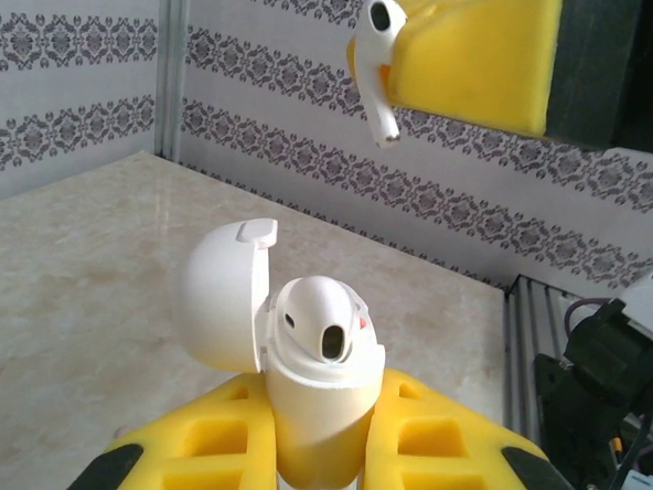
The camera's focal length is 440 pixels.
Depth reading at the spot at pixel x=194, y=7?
761 millimeters.
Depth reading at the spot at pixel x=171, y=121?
860 millimeters.
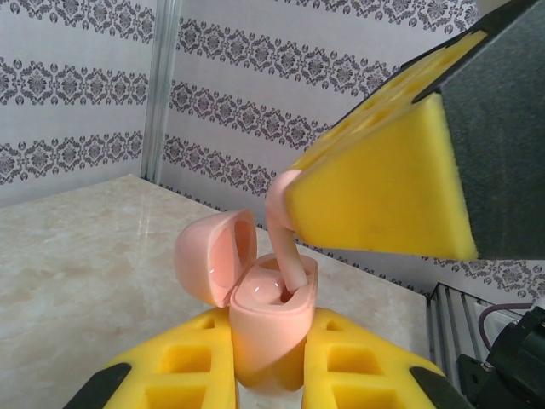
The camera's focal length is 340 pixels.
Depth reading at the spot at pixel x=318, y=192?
75 millimeters.
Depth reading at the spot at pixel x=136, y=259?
518 millimeters.
